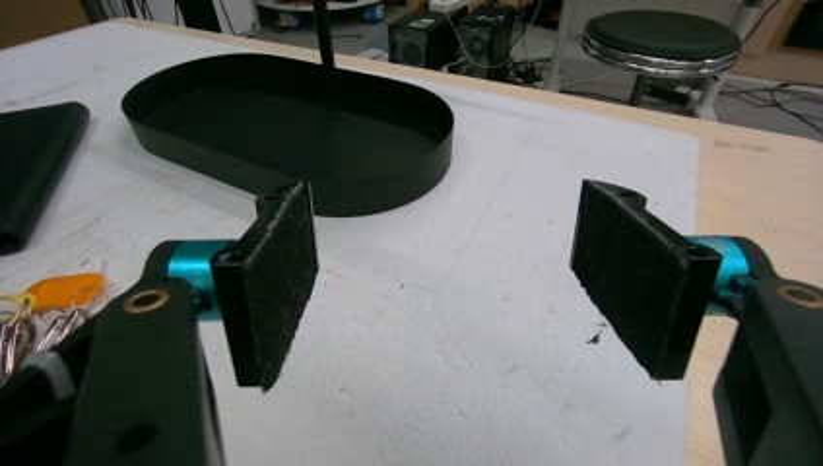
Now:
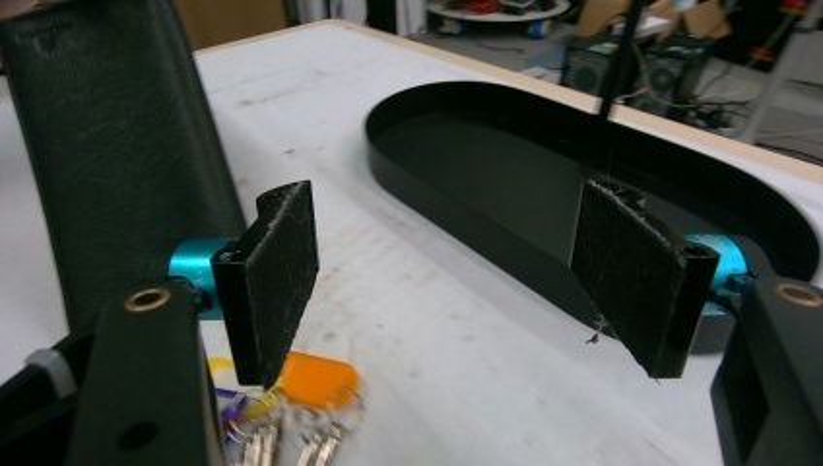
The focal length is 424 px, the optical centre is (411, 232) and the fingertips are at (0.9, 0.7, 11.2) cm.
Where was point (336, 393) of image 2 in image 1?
[78, 291]
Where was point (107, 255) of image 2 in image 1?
out of view
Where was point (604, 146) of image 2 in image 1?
[338, 90]
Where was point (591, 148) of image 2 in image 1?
[330, 93]
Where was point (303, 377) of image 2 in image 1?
[53, 290]
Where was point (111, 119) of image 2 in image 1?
out of view
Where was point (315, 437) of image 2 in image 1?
[57, 325]
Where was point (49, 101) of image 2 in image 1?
out of view
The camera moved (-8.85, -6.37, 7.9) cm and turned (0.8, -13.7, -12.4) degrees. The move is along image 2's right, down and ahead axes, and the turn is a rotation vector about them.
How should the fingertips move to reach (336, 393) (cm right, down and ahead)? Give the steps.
Same point in image 1: (78, 291)
Lens distortion: small
Corrected for the turn = (78, 291) rotated by (-0.8, 13.7, 12.4) degrees = (213, 235)
Shift in y = 235 - 393 = -158 px
Pixels from centre = 235 - 232 = 3 px
Depth = (focal length · move down - pixels from centre · move ahead) / shift = (424 · (-6.37) - 3 · 7.9) / (-158) = (-2700.88 - 23.7) / (-158) = -2724.58 / (-158) = 17.2 cm
Right of the camera = (x - centre x) · depth / focal length = (336 - 411) · 17.2 / 424 = -3.0 cm
Down from the camera = (y - centre y) · depth / focal length = (393 - 232) · 17.2 / 424 = 6.5 cm
From the fingertips = (right, down, depth) - fingertips = (-3.0, 6.5, 17.2) - (0.9, 0.7, 11.2) = (-3.9, 5.8, 6.0) cm
Is that point where the fingertips would close? no
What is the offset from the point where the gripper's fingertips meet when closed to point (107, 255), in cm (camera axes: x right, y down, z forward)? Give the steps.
Same point in image 1: out of view, so can't triangulate
Depth ≈ 19.6 cm
Right of the camera ≈ -14.2 cm
Down from the camera ≈ 1.1 cm
From the fingertips = (right, down, depth) - fingertips = (-14.2, 1.1, 19.6) - (0.9, 0.7, 11.2) = (-15.1, 0.4, 8.4) cm
Is that point where the fingertips would close? no
